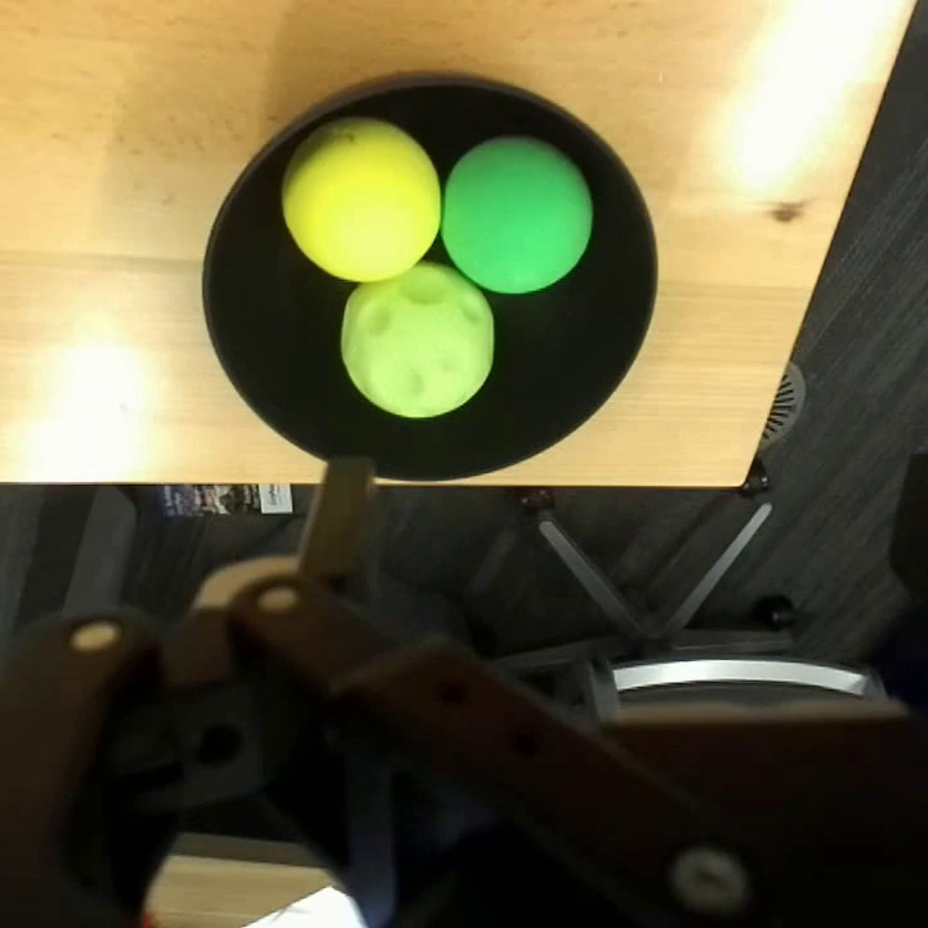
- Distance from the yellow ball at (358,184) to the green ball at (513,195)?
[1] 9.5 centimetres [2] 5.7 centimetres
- [2]
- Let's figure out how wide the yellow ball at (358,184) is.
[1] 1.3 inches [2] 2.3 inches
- [2]
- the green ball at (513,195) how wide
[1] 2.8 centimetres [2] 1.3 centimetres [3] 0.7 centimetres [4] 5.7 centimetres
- [4]
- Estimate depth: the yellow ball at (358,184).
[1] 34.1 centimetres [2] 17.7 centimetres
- [1]
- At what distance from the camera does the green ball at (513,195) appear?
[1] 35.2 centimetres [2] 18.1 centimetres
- [1]
